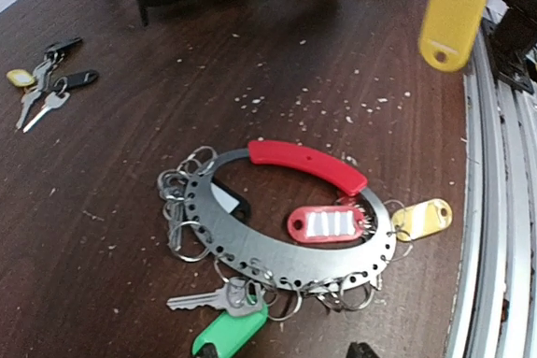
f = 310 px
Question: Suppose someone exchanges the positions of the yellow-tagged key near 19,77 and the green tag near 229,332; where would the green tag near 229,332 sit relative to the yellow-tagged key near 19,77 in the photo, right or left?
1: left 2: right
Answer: 1

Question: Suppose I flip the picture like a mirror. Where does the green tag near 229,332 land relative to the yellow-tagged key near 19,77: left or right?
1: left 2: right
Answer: 1

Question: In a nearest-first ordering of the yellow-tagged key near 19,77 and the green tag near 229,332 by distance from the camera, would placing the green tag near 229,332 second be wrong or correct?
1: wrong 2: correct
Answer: 1

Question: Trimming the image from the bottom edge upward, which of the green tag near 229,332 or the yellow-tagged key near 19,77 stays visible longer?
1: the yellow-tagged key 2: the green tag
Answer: 1

